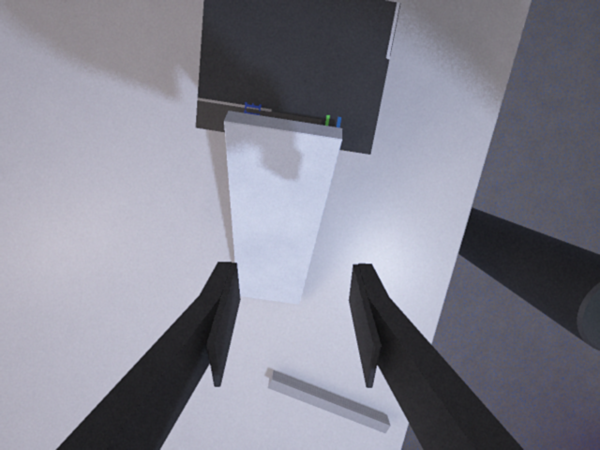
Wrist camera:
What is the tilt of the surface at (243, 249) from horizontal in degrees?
37°
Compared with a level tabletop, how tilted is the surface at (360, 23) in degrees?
0°
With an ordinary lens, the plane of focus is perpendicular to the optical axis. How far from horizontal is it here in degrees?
14°
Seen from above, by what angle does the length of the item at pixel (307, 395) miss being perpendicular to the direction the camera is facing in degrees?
25°
